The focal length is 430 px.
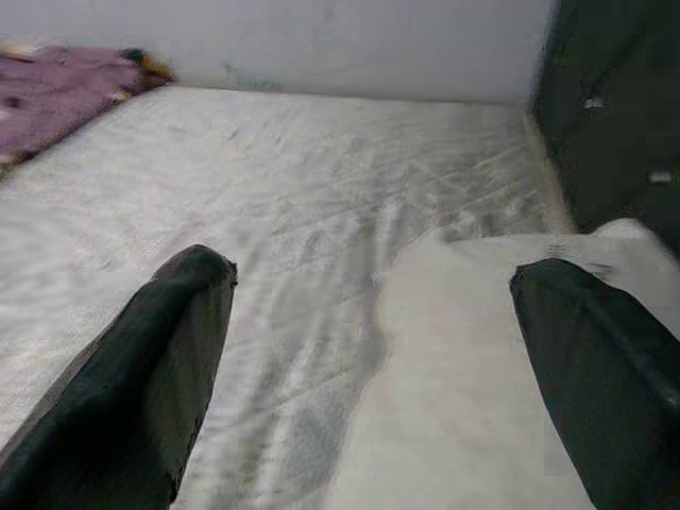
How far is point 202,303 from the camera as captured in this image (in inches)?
3.10

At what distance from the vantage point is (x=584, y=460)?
0.078m

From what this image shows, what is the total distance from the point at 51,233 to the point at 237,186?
1.079 ft

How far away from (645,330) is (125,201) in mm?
886

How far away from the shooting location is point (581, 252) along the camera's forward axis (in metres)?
0.429

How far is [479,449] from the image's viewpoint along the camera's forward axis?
27.7 centimetres

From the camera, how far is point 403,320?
414mm

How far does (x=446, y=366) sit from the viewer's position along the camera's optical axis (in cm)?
34.0

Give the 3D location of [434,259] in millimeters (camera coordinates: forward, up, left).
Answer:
(489, -9, -106)

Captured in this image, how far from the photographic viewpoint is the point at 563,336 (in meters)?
0.083

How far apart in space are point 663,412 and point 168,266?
0.085 m

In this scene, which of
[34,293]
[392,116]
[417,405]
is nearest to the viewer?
[417,405]

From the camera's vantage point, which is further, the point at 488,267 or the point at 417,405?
the point at 488,267

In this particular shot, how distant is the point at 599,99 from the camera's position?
678mm

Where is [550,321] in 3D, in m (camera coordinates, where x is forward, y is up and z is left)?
(0.089, -0.014, -0.043)

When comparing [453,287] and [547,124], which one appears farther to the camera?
[547,124]

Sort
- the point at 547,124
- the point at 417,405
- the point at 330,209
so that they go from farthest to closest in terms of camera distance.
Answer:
1. the point at 547,124
2. the point at 330,209
3. the point at 417,405

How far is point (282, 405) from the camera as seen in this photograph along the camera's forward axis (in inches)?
19.15

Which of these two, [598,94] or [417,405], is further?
[598,94]

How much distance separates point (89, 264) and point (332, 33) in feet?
2.784

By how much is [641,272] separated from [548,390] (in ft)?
1.264

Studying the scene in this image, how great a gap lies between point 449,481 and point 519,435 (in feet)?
0.174

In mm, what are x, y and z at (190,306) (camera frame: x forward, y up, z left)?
(73, -9, 25)
